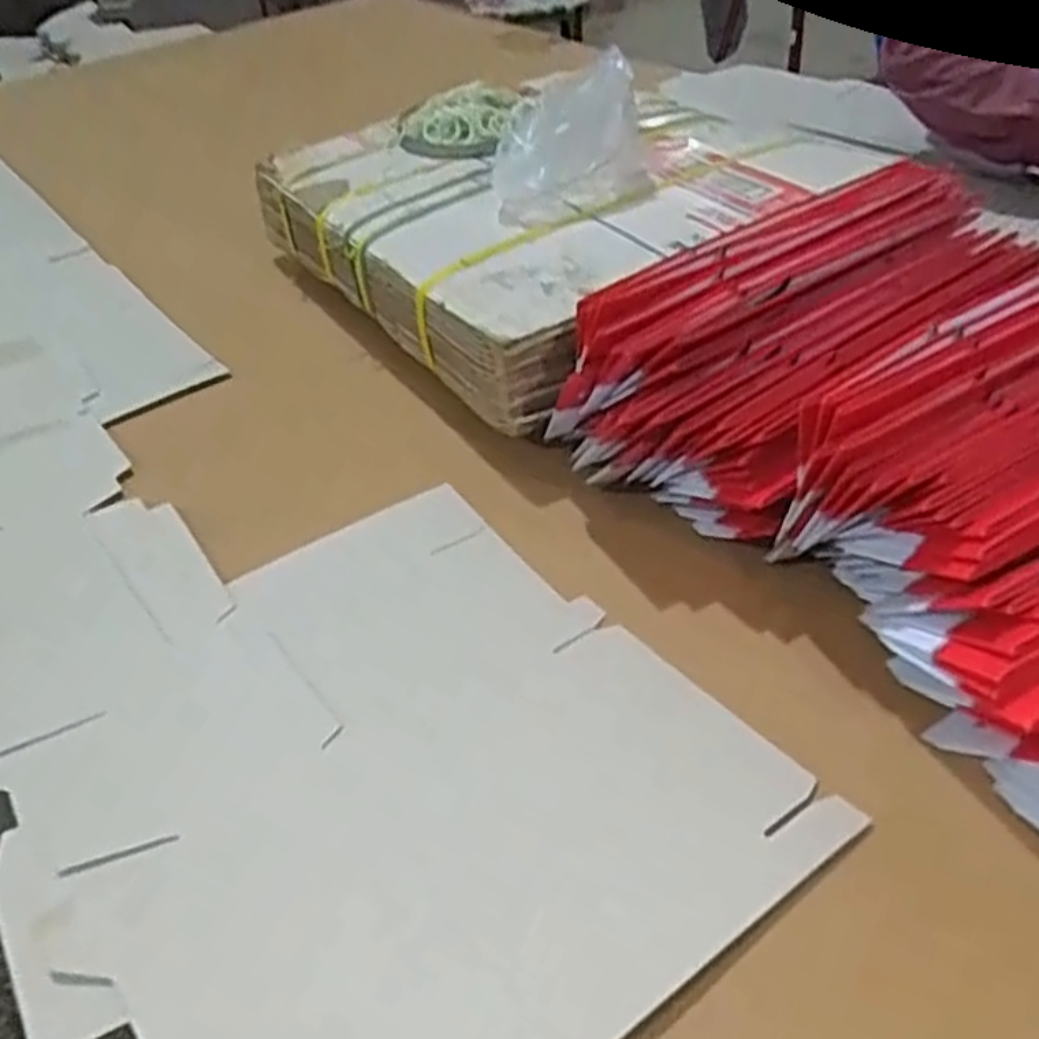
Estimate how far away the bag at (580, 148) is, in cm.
85.4
